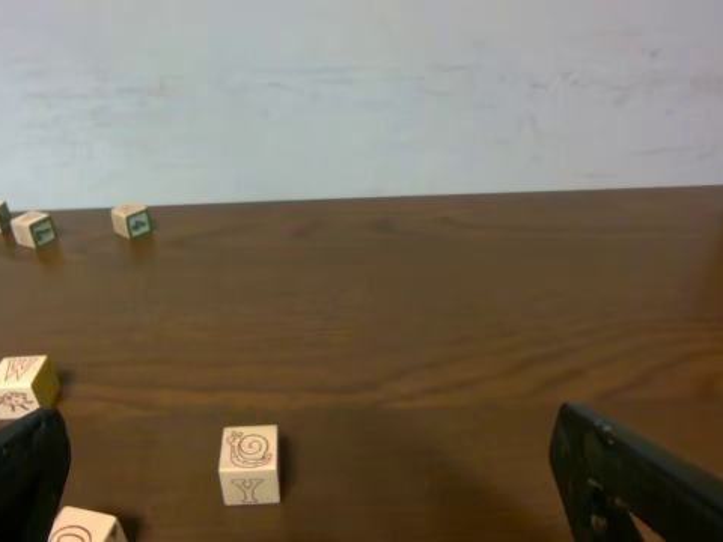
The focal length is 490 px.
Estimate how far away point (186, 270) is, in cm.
47.9
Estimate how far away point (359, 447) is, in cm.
29.1
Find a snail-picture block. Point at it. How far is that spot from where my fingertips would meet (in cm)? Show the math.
Where the fingertips would meet: pixel (298, 448), depth ≈ 9.5 cm
Snail-picture block: pixel (249, 443), depth ≈ 26.0 cm
Forward = object depth − fingertip depth = 26.0 − 9.5 = 16.5 cm
Right of the fingertips ≈ -2.7 cm
Down from the fingertips ≈ 5.8 cm
Distance = √(forward² + right² + down²) = √(16.5² + (-2.7)² + 5.8²) = 17.7 cm
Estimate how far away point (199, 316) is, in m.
0.411
